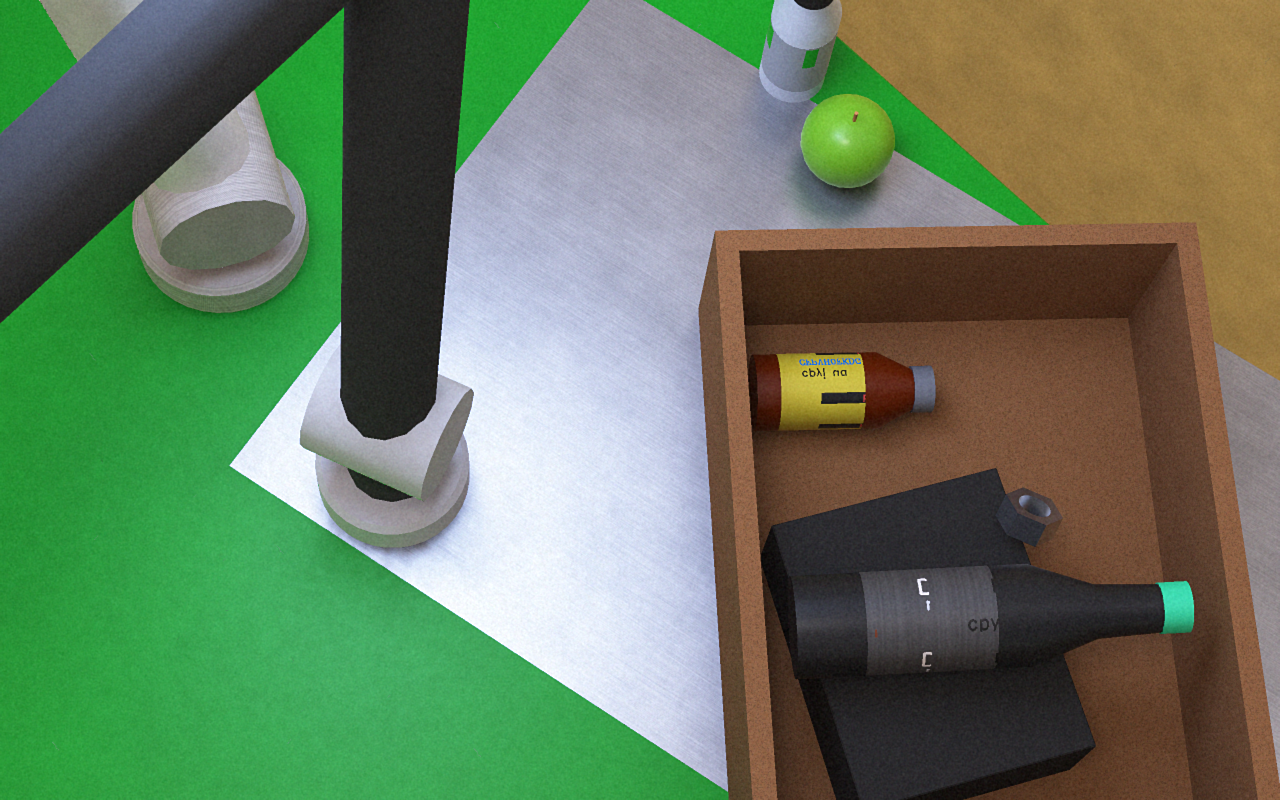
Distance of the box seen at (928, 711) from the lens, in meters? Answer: 1.35m
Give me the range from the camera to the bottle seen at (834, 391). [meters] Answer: 1.45m
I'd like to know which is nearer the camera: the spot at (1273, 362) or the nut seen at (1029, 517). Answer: the nut seen at (1029, 517)
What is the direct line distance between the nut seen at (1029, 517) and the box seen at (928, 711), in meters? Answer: 0.13m
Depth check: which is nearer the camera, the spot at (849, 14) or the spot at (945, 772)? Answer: the spot at (945, 772)
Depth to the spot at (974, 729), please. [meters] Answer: 1.35m
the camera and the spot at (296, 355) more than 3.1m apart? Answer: no
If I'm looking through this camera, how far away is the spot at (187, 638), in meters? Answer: 1.41m
